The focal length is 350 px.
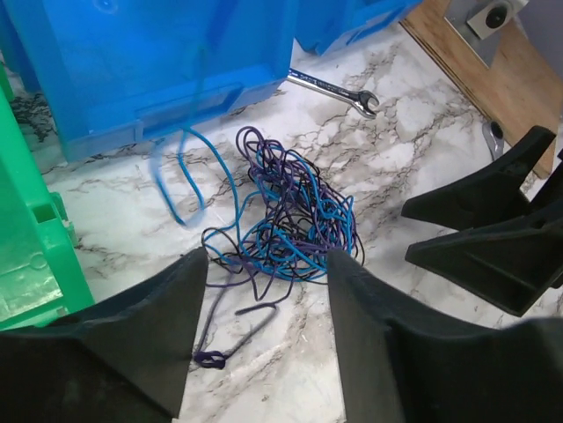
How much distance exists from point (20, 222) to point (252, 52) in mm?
185

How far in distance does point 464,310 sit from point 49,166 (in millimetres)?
391

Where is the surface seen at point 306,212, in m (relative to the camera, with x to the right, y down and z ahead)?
(0.018, -0.002, 0.279)

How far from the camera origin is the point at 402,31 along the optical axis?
42.5cm

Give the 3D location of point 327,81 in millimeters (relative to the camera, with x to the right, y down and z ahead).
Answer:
(44, -134, 343)

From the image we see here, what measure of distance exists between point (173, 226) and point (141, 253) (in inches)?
1.11

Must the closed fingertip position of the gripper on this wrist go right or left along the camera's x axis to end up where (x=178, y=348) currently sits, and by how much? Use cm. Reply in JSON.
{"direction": "left", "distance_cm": 2.6}

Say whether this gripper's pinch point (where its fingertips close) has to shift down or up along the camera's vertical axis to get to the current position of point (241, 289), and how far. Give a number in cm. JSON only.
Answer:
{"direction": "down", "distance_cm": 3.5}

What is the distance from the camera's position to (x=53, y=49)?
0.467 ft

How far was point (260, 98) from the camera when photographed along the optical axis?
0.26 meters

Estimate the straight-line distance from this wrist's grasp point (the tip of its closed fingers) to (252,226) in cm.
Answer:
12.1

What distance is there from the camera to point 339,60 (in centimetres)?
36.0

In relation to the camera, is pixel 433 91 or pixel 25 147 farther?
pixel 433 91

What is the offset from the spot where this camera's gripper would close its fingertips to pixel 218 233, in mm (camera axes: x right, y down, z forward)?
(-42, -6, 106)

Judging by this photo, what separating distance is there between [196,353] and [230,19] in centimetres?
23.8

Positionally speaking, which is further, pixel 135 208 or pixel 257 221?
pixel 257 221

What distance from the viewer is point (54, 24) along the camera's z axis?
0.755ft

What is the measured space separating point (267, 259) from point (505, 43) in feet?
1.74

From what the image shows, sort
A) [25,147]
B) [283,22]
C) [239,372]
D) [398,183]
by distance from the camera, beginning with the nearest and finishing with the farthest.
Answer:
[25,147] < [283,22] < [239,372] < [398,183]

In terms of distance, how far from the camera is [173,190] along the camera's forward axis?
246 mm

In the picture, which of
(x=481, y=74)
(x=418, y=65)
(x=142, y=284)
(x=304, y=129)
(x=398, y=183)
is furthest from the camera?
(x=481, y=74)

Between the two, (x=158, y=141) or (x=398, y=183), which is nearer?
(x=158, y=141)

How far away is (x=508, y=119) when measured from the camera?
18.71 inches

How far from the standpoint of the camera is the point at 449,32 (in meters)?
0.45

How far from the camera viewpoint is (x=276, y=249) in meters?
0.26

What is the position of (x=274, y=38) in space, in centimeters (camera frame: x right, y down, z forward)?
(-0.6, -11.6, 22.5)

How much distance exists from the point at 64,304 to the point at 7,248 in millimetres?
65
